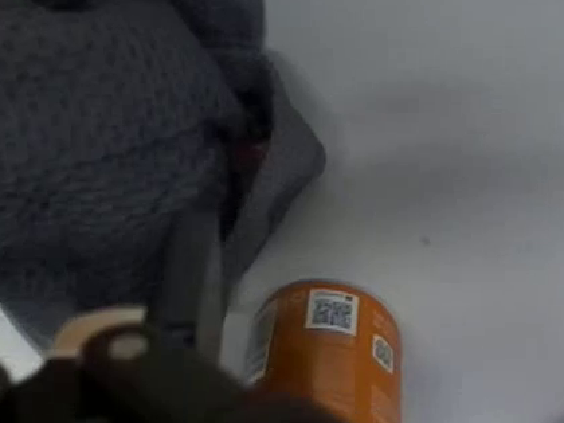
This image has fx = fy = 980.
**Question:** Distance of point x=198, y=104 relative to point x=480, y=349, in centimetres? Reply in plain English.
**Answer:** Point x=198, y=104 lies at a distance from point x=480, y=349 of about 15.8 centimetres.

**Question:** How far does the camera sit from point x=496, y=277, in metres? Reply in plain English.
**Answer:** Measured from the camera, point x=496, y=277 is 0.354 metres away.

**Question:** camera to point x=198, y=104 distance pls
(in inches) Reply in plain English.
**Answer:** Relative to the camera, point x=198, y=104 sits at a depth of 10.9 inches.

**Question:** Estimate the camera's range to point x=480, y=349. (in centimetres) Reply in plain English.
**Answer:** The estimated depth of point x=480, y=349 from the camera is 37.0 centimetres.

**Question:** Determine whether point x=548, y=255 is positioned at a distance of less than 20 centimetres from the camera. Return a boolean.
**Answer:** false

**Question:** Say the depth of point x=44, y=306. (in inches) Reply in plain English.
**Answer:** Point x=44, y=306 sits 11.8 inches from the camera.

